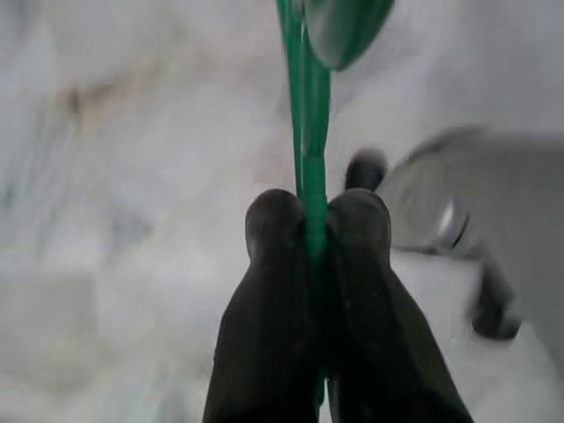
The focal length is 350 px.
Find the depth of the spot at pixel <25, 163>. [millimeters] Roughly 627 millimeters
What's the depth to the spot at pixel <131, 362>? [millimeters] Roughly 672 millimeters
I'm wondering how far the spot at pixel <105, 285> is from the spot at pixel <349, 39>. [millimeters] Roughly 689 millimeters
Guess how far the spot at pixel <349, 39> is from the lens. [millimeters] Roughly 81 millimeters
